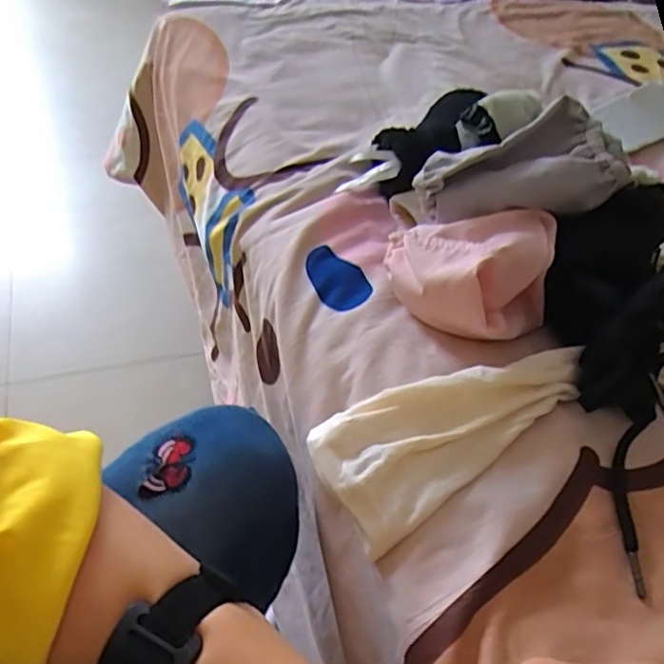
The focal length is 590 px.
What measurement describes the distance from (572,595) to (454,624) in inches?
2.51

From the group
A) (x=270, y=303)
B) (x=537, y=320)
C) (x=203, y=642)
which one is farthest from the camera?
(x=270, y=303)

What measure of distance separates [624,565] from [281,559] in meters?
0.201

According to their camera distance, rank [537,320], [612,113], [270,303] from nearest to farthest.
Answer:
1. [537,320]
2. [270,303]
3. [612,113]

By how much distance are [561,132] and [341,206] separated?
0.171m

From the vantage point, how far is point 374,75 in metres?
0.640

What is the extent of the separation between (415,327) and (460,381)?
66 mm

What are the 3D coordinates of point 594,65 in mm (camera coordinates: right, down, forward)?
(307, -313, 691)

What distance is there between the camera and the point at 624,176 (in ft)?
1.298

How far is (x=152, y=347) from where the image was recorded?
4.227ft

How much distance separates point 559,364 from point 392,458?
122 mm

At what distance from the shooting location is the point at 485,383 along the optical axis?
0.346 meters

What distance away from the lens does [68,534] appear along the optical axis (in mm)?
253

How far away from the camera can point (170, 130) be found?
66.8cm

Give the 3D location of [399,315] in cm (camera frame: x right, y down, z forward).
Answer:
(4.6, -1.1, 40.6)

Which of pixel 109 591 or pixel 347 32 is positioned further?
pixel 347 32

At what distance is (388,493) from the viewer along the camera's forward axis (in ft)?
1.052

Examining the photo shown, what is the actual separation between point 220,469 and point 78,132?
5.457 feet

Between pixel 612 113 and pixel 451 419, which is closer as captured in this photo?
pixel 451 419

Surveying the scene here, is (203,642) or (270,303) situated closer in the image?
(203,642)

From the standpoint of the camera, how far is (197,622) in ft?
0.797

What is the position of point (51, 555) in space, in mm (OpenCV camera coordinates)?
(-118, 94, 249)

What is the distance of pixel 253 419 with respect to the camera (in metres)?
0.372
